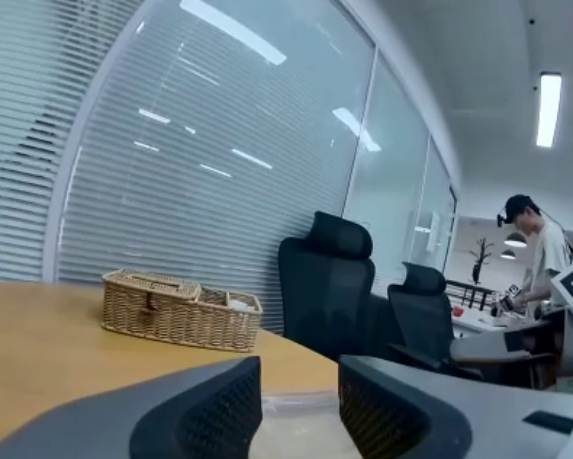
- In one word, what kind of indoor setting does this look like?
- Office
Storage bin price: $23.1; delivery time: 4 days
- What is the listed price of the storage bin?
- The storage bin is listed at $23.1.
- Guess how far the spot at pixel (495,199) is from the lens. (Unit: cm)
- 263.6 centimeters
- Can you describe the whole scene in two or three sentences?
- A woven basket sits on a light wooden table, with dark office chairs beside it and a long glass partition with blinds behind. On the right, a person in a black cap and a light top stands near another table. Two dark gripper fingers reach in from the bottom of the view.
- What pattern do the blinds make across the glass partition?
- They make a pattern of thin horizontal stripes.
